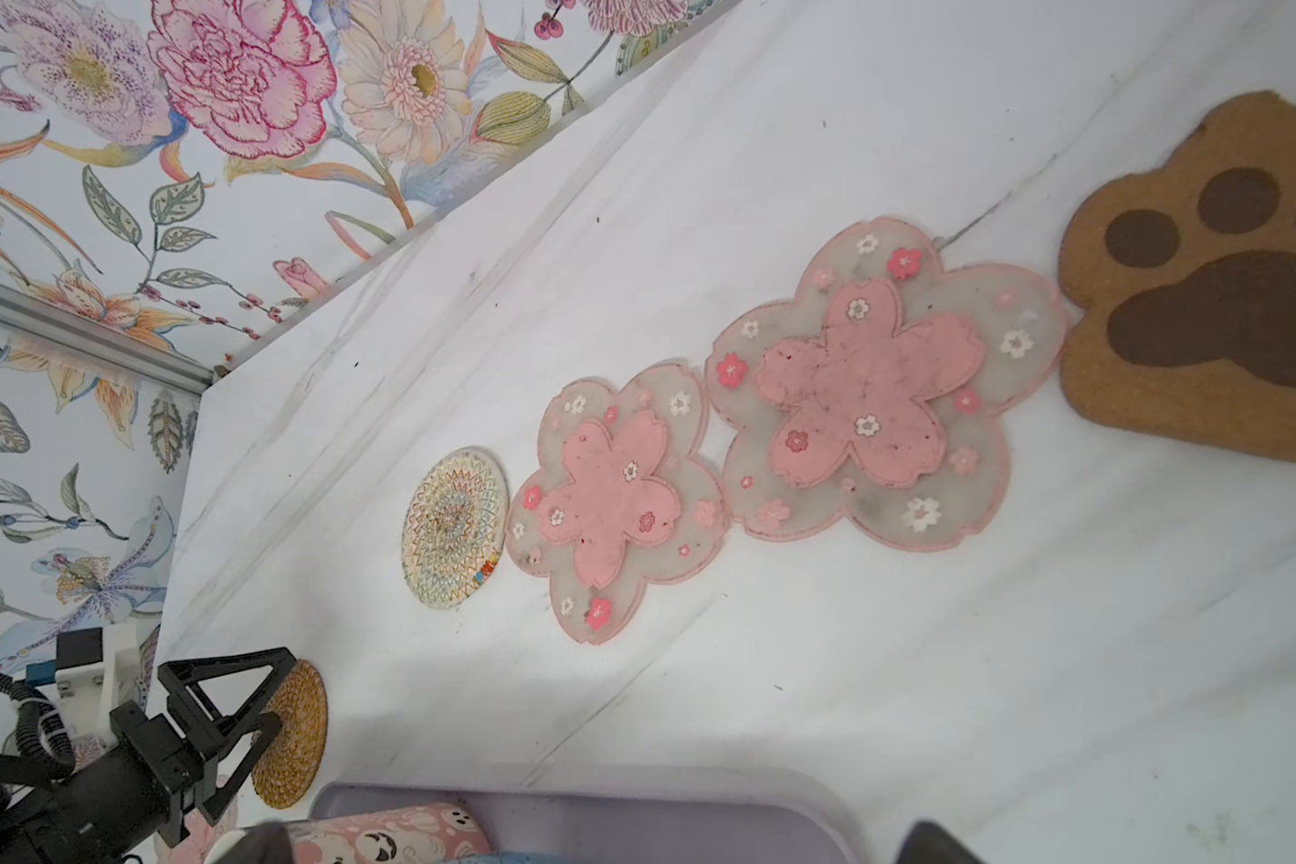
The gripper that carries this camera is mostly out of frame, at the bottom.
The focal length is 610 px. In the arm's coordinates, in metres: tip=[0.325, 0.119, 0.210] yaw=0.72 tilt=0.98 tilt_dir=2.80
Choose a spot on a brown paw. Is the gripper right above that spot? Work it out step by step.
Brown paw: pixel (1263, 302)
Where the gripper would land: (876, 783)
Offset right in the image: about 0.146 m
Offset up in the image: about 0.143 m
Image right, in the arm's axes = (cos(yaw), sin(yaw)) = (cos(0.72), sin(0.72)) = (0.752, 0.659)
Image up, in the arm's axes = (-sin(yaw), cos(yaw)) = (-0.659, 0.752)
Move = offset right * image right + offset up * image up = 0.146 * (0.752, 0.659) + 0.143 * (-0.659, 0.752) = (0.016, 0.204) m
New position = tip + move = (0.325, 0.119) + (0.016, 0.204) = (0.341, 0.323) m
Length of the move = sqrt(0.016^2 + 0.204^2) = 0.205 m
Lined up (within 0.02 m)? 0.205 >= 0.02, so no
